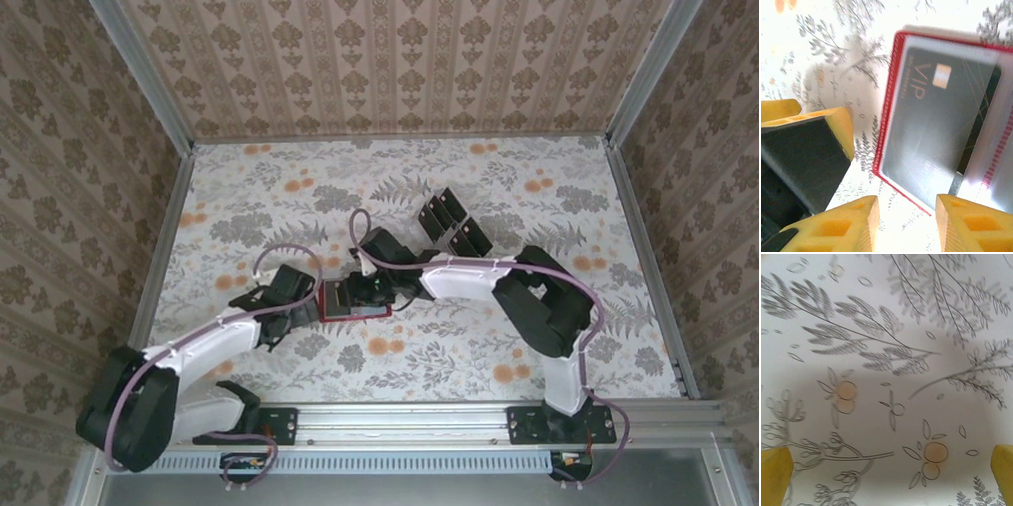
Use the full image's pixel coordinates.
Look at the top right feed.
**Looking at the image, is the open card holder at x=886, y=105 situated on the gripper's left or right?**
left

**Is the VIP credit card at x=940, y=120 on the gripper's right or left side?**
right

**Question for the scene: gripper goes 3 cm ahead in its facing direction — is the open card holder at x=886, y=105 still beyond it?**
yes

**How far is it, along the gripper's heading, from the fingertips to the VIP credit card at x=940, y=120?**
4.2 cm

